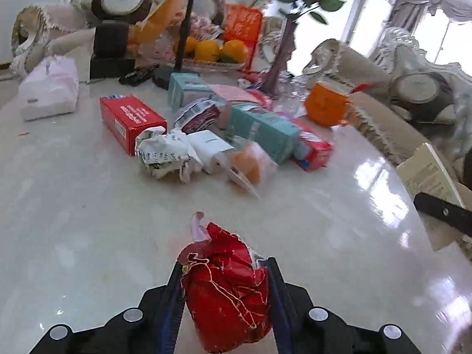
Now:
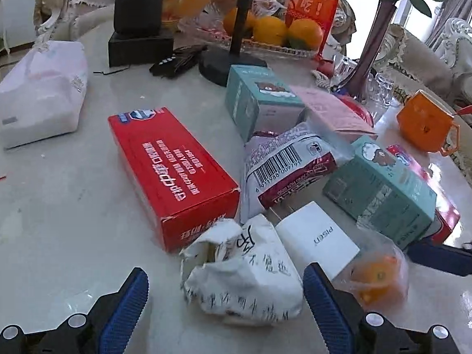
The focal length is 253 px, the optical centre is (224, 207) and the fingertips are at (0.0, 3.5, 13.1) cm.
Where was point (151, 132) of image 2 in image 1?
[123, 103]
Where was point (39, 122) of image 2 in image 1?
[51, 104]
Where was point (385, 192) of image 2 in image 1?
[256, 126]
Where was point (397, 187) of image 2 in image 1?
[263, 121]
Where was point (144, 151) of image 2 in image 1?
[121, 109]
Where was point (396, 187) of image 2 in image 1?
[262, 121]
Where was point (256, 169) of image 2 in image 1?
[179, 119]
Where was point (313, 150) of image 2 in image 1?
[206, 104]
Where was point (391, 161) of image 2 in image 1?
[264, 112]
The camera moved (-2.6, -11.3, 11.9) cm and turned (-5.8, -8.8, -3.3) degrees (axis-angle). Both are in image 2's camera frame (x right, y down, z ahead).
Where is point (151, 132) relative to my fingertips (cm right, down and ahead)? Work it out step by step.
Match in image 1: (123, 103)
Lens distortion: too large to triangulate
Depth: about 15.5 cm
Right of the camera: about -4.8 cm
Down from the camera: about -4.9 cm
From the fingertips = (right, down, depth) - fingertips = (-4.8, -4.9, 15.5) - (0.0, 3.5, 13.1) = (-4.8, -8.4, 2.4) cm
Between the fingers? no
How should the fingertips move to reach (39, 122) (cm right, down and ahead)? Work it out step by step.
Match in image 1: (51, 104)
Lens distortion: too large to triangulate
Depth: about 17.3 cm
Right of the camera: about -16.8 cm
Down from the camera: about -7.8 cm
From the fingertips = (right, down, depth) - fingertips = (-16.8, -7.8, 17.3) - (0.0, 3.5, 13.1) = (-16.8, -11.3, 4.2) cm
Between the fingers? no
